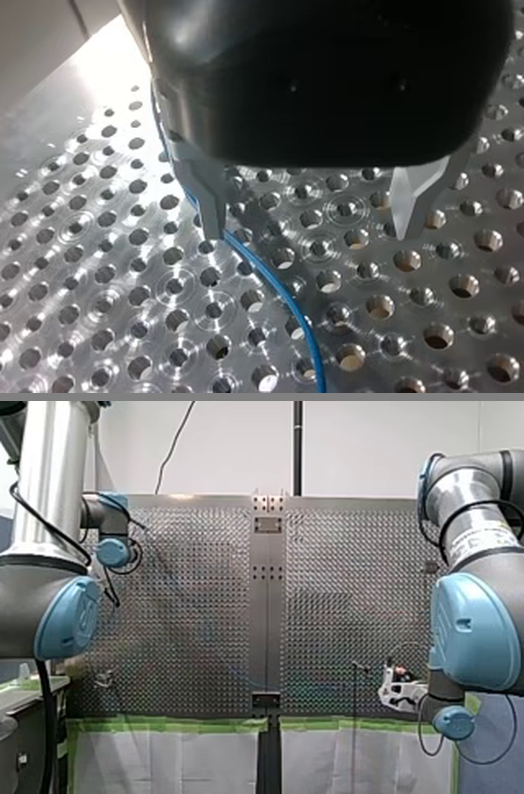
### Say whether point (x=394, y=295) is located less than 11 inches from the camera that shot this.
Yes

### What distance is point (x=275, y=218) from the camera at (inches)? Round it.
Roughly 8 inches from the viewpoint.

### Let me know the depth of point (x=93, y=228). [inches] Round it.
I'd say 9 inches.

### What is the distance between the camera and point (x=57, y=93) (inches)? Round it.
Estimated at 11 inches.

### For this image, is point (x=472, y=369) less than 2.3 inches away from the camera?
No

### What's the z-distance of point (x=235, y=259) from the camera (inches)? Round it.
Estimated at 8 inches.

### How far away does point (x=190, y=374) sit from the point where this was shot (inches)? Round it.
I'd say 7 inches.

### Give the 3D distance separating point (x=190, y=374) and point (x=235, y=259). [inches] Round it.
Around 2 inches, point to point.

